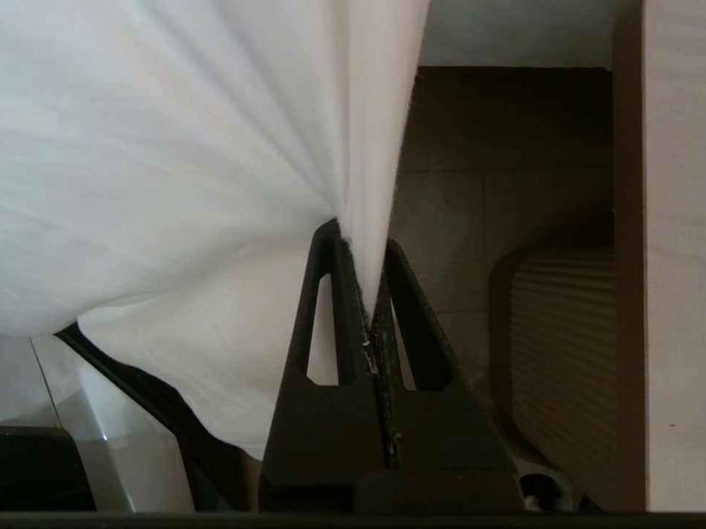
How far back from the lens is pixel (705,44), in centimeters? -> approximately 18.3 centimeters
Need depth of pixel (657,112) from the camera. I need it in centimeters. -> approximately 18.3 centimeters
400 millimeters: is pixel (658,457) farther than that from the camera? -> no
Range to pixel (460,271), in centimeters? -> approximately 86.1 centimeters
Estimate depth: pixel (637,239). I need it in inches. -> approximately 7.5 inches
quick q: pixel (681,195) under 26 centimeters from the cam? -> yes
